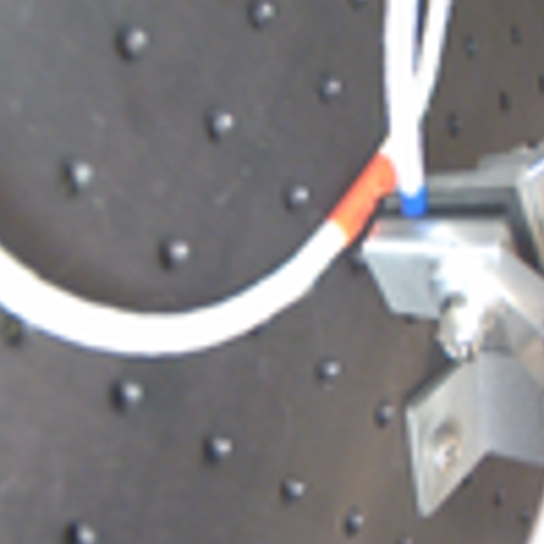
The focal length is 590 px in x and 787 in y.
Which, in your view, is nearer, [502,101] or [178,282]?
[178,282]

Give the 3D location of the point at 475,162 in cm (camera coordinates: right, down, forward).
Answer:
(6.6, -2.7, 18.2)

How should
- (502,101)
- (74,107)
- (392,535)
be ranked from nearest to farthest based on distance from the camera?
(74,107) → (392,535) → (502,101)

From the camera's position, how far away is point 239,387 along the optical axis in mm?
129

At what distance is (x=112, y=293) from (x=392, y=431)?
86 millimetres

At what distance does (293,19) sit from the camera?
0.137 metres

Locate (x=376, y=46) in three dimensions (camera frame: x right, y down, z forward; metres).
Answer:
(0.029, -0.046, 0.154)

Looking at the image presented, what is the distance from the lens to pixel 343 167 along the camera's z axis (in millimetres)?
147

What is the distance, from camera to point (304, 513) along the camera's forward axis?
14.2 centimetres

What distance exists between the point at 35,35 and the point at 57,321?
4.1cm

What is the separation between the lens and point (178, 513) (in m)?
0.121

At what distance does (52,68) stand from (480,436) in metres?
0.151

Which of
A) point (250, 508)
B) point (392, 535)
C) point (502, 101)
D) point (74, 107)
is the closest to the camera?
point (74, 107)

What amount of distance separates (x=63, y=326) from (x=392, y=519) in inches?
4.14

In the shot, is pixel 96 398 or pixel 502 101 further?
pixel 502 101

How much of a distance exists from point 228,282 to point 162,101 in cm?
3.3

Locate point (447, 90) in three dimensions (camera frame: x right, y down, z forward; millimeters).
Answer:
(55, -42, 173)

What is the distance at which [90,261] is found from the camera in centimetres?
10.9

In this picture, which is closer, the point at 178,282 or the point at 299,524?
the point at 178,282

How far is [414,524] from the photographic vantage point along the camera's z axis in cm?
16.7

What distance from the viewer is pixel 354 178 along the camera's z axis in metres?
0.149

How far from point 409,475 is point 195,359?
0.077 m

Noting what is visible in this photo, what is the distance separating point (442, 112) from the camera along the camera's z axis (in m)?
0.171
